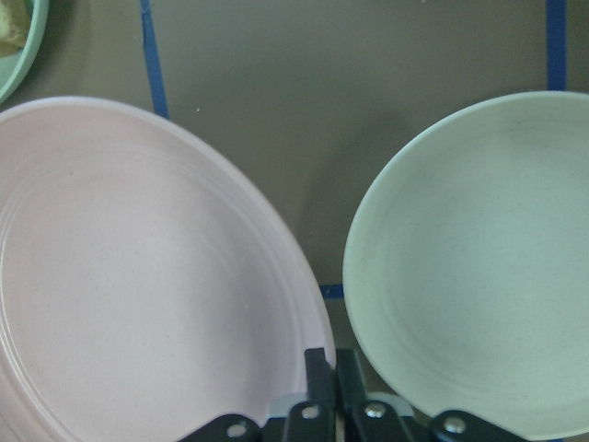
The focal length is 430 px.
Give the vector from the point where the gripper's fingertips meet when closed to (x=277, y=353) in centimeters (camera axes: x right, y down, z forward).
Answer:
(-2.1, -0.3, 1.9)

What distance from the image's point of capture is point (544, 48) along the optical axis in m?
0.236

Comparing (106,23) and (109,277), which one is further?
(106,23)

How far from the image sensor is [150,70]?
0.281 meters

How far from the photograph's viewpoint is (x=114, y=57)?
28.5 centimetres

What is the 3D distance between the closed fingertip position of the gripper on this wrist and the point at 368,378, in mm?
126

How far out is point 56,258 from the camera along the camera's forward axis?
213mm

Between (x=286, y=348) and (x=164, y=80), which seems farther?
(x=164, y=80)

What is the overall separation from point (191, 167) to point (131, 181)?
0.036 meters

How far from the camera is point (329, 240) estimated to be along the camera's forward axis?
276 millimetres

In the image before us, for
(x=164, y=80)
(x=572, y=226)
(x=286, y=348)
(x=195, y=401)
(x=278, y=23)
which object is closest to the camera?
(x=286, y=348)

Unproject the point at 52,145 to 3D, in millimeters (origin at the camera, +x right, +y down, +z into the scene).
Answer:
(-102, -32, 178)

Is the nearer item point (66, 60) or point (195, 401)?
point (195, 401)

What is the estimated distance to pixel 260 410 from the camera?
189 mm

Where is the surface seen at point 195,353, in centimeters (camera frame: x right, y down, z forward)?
(-4.9, 6.3, 20.7)

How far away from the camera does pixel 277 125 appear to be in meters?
0.272

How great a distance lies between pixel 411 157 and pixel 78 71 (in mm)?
230

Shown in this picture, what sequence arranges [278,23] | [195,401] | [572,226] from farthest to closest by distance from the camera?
1. [278,23]
2. [572,226]
3. [195,401]

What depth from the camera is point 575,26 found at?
23.1cm

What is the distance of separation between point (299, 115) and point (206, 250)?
0.119 metres

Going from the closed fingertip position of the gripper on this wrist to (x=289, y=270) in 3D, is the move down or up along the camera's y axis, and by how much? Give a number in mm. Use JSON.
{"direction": "up", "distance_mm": 40}

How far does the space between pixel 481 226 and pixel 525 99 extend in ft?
0.246

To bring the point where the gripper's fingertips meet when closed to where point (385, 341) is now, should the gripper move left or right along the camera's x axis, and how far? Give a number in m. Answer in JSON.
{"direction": "right", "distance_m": 0.043}

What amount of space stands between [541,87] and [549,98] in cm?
4.2

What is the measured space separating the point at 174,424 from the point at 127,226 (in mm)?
102

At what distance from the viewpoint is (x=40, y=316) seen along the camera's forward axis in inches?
8.73

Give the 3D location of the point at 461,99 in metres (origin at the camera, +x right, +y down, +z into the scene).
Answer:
(0.096, -0.072, 0.249)
